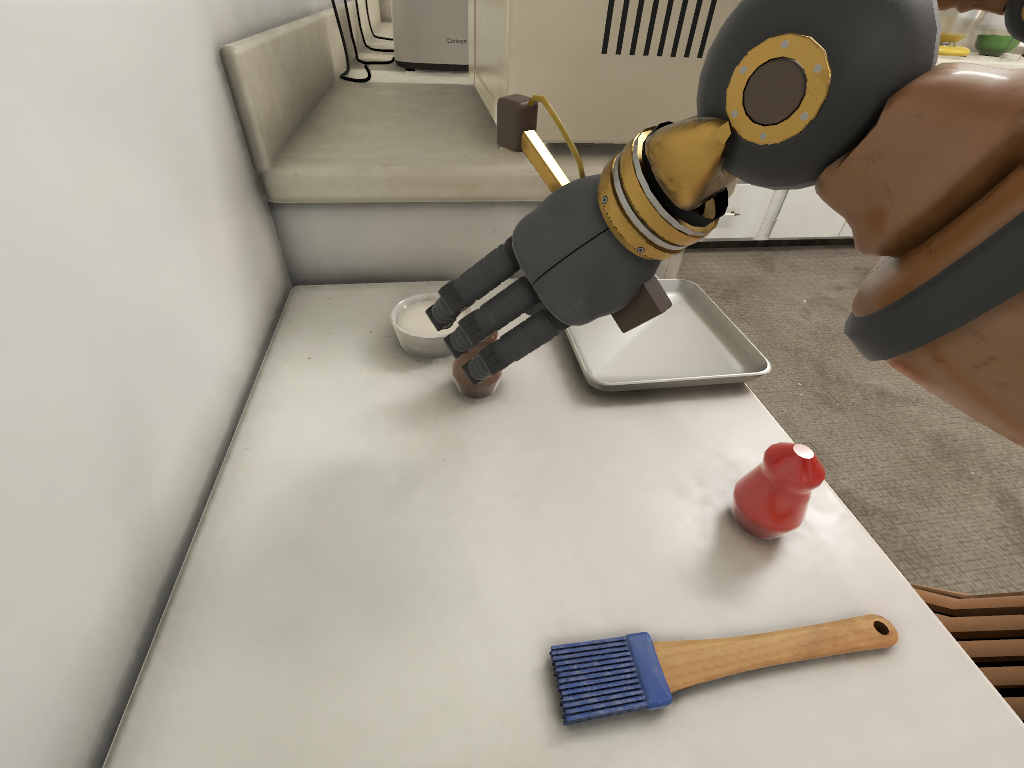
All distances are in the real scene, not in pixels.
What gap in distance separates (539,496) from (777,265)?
104.56 inches

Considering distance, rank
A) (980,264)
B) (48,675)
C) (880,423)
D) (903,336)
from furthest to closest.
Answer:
1. (880,423)
2. (48,675)
3. (903,336)
4. (980,264)

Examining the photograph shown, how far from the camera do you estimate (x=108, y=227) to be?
0.257 metres

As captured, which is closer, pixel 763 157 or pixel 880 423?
pixel 763 157

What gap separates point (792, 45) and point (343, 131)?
1.922 ft

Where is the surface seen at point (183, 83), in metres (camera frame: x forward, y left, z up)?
(0.349, 0.248, 0.227)

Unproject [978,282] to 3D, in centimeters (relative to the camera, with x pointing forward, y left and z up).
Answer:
(12.8, -13.0, 2.8)

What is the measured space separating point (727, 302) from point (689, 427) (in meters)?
1.983

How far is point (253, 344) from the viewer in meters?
0.448

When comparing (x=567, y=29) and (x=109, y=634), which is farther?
(x=567, y=29)

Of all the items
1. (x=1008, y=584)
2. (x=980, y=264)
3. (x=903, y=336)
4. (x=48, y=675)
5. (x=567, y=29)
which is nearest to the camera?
(x=980, y=264)

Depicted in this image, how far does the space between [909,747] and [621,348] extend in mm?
347

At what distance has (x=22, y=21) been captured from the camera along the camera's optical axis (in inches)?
8.28

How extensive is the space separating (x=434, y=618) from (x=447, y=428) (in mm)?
156

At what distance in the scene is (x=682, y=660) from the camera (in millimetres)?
256

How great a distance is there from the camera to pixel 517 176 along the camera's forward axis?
0.519m

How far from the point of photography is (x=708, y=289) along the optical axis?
223.9cm

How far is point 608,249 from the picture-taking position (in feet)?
0.774

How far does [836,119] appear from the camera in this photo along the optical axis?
6.00 inches

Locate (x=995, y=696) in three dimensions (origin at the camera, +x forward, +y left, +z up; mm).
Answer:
(259, -271, -175)

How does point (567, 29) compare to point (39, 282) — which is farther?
point (567, 29)

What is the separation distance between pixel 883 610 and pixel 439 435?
0.326 metres

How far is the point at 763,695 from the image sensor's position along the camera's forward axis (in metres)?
0.254
